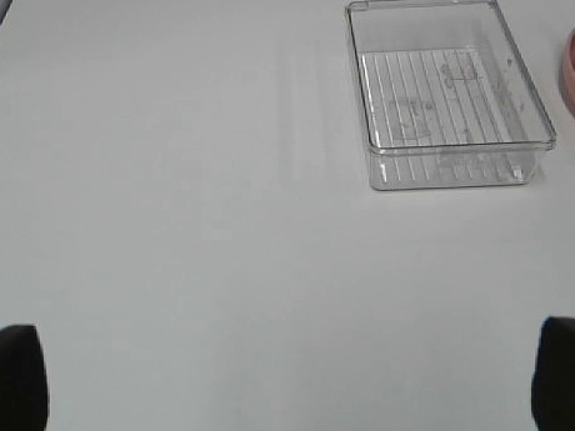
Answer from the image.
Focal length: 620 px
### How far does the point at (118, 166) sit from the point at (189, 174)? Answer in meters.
0.058 m.

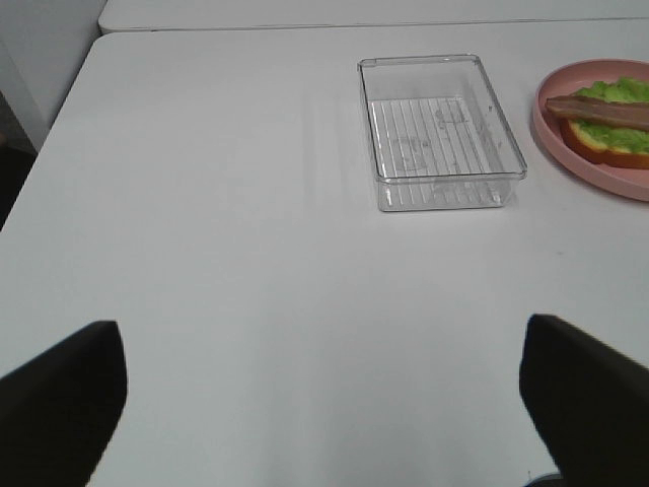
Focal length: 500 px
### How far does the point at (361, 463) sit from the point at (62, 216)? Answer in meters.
0.342 m.

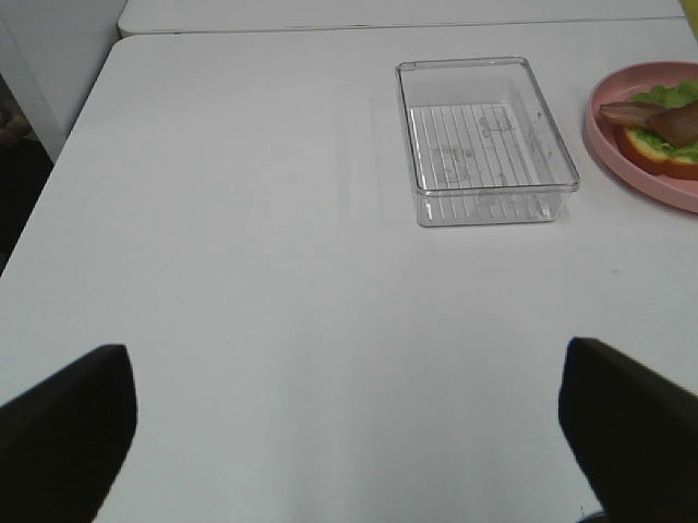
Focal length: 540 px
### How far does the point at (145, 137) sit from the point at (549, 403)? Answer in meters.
0.446 m.

